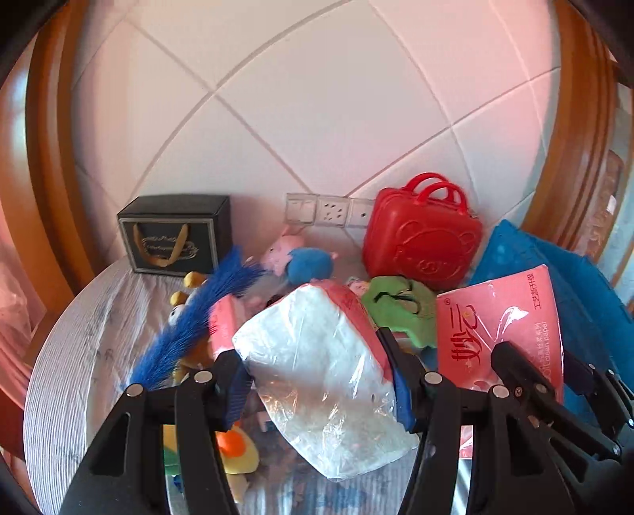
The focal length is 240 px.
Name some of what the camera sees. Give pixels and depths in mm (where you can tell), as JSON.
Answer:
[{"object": "gold ribbon handle", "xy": [180, 247], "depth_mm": 485}, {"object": "green cloth pouch", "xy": [400, 308], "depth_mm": 463}, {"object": "round grey-striped table", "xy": [75, 356]}, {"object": "fluffy blue feather", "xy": [195, 321], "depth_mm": 322}, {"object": "red bear-embossed mini suitcase", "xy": [420, 237], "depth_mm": 520}]

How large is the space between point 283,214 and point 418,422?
1.987 ft

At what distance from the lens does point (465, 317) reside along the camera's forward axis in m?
0.13

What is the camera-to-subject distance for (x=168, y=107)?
1.318 feet

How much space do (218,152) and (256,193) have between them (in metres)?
0.14

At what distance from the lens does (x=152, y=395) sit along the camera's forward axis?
0.07 m

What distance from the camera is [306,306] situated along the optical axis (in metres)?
0.09

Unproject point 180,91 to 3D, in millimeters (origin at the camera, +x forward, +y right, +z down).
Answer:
(386, -312, -407)

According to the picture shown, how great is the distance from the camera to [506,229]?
1.069 ft

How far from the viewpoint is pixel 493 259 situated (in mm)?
355

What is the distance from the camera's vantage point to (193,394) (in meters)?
0.07

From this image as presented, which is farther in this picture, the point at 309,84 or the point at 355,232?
the point at 355,232

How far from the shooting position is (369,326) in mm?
101

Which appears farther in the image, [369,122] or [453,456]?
[369,122]

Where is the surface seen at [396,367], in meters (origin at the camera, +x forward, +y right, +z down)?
(0.084, 0.031, 0.038)

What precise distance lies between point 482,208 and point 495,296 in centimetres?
76.0

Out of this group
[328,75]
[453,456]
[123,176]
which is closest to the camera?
[453,456]

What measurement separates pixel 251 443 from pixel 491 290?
0.33 m
